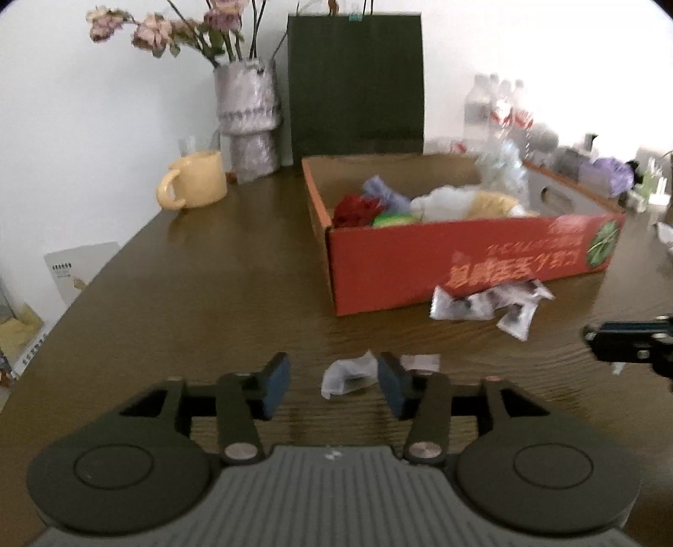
In the comparison between point (246, 148) and point (495, 195), the closer to the camera is point (495, 195).
In this image, the depth of point (287, 227) is roughly 14.9 inches.
Seen from the camera, point (321, 289) lies at a depth of 10.6 inches.
